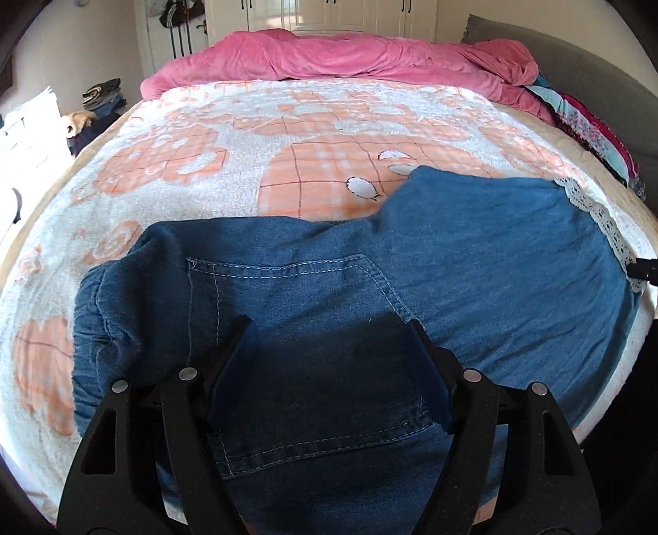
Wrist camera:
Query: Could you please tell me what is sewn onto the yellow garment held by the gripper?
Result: The garment is actually blue, and it has a pocket-like stitched panel and a pale lace trim.
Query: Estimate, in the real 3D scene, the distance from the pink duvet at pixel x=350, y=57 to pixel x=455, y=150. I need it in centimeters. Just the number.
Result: 56.1
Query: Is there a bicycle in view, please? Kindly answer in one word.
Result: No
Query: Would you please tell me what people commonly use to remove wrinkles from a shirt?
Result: An iron
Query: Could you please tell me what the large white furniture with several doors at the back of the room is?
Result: It looks like a wardrobe or a set of cupboards.
